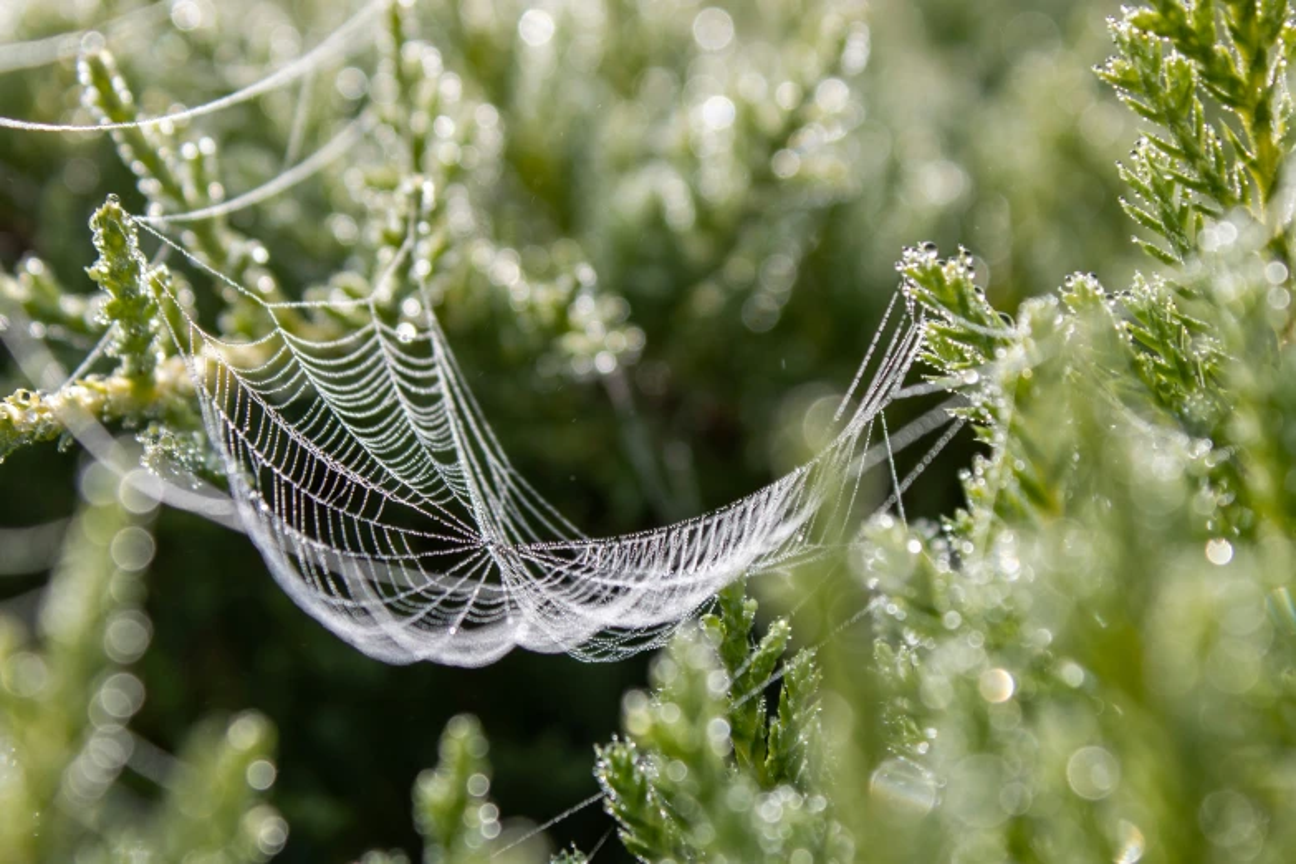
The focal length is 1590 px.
### Which of the spot at (35, 293) or the spot at (869, 460) is the shorter distance from the camera? Use a full sentence.
Weighing the spot at (35, 293) against the spot at (869, 460) for camera distance, the nearer is the spot at (35, 293).

### Report the depth value at the spot at (962, 343). Use a full sentence.
The spot at (962, 343) lies at roughly 7.3 inches from the camera.

### Distance of the spiral web thread from the lens? Use a full sentence.
The spiral web thread is at a depth of 9.9 inches.

### How far does the camera sit from the spot at (967, 734)? Use a full sentence.
Along the camera's viewing axis, the spot at (967, 734) is 5.5 inches out.

### Estimate the true distance between the spot at (967, 734) and the spiral web thread at (452, 495). Use a full sentence.
distance from the spot at (967, 734) to the spiral web thread at (452, 495) is roughly 5.0 inches

